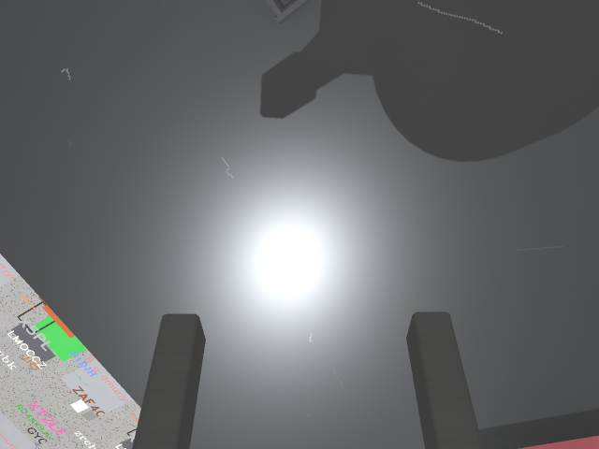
1. How far forward until the jaws are level with the surface at 474,289?
Roughly 1.8 in ahead of the tips.
2. Say whether the arm needs to shift left or right to align with the surface at 474,289.
Should be right.
3. how far forward along the gripper's pointing direction is the surface at 497,405 relative to the finger tips
Still 1.0 in.
4. how much left or right till im lined up with the surface at 497,405
Close to 3.0 in to the right.
5. Compute the distance from the fingertips to the surface at 241,65.
I'd put it at 3.5 in.
